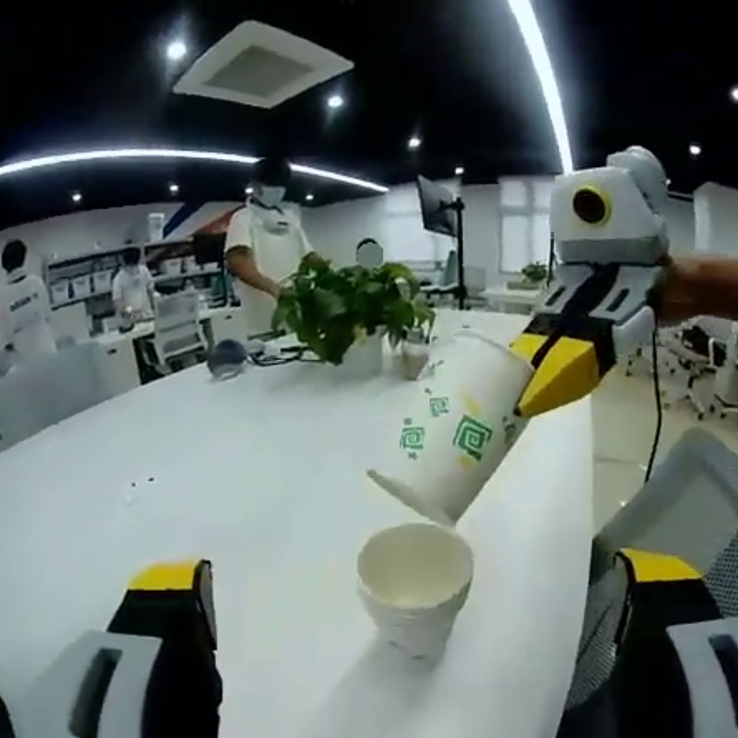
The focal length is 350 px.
Looking through the camera, which side of the leafy plant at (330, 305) does the white paper cup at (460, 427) sit on, right or left?
[A] left
[B] right
Answer: [B]
To crop the leafy plant out of this picture while leaving the white paper cup in, which edge, left or right, should the crop come from?
[A] left
[B] right
Answer: [A]
Does a band rising from the image's bottom edge touch the leafy plant before it touches the white paper cup?
[A] no
[B] yes
Answer: [A]
Suppose a depth-based mist overlay is applied to the picture. Which of the leafy plant or the white paper cup would be hidden more by the mist?
[A] the white paper cup
[B] the leafy plant
Answer: [B]
With two side-by-side cameras at this spot, which would have the bigger pixel offset between views: the white paper cup or the leafy plant?
[A] the leafy plant
[B] the white paper cup
Answer: [B]
If fog creeps into the image from the top edge, which of the white paper cup or the leafy plant is swallowed first?
[A] the leafy plant
[B] the white paper cup
Answer: [A]
